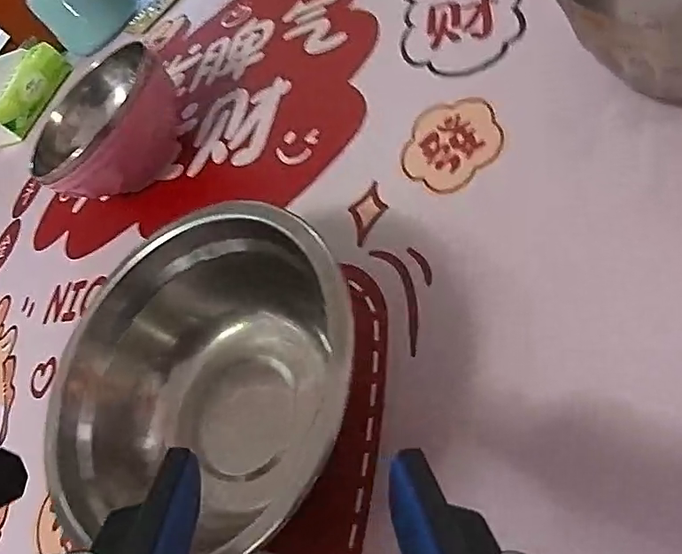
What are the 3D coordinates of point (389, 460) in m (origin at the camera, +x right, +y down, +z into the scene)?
(0.018, 0.065, 0.185)

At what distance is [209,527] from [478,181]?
0.18m

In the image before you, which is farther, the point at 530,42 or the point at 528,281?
the point at 530,42

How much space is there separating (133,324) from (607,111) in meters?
0.24

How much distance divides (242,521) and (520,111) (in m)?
0.21

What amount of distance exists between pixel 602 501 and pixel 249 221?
0.528 ft

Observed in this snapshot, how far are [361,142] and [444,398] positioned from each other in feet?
0.47

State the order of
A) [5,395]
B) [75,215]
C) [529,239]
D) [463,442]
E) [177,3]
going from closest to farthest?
[463,442]
[529,239]
[5,395]
[75,215]
[177,3]

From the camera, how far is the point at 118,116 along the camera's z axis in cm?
30.1

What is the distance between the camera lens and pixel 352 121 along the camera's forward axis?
0.29 meters

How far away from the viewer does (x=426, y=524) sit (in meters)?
0.09

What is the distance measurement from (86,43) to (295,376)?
0.60 meters

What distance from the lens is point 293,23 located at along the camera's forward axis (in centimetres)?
37.9

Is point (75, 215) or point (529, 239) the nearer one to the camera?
point (529, 239)

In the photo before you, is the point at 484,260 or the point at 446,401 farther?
the point at 484,260

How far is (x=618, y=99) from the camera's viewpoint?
0.691ft

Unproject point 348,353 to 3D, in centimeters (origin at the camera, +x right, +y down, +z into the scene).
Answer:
(0.2, 2.2, 15.5)

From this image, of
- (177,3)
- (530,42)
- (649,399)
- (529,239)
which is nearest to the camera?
(649,399)

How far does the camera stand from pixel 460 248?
0.706 feet

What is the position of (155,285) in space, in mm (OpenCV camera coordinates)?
(-84, 3, 236)

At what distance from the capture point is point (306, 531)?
185mm

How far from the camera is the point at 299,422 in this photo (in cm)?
20.8

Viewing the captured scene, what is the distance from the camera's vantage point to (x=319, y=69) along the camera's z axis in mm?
329
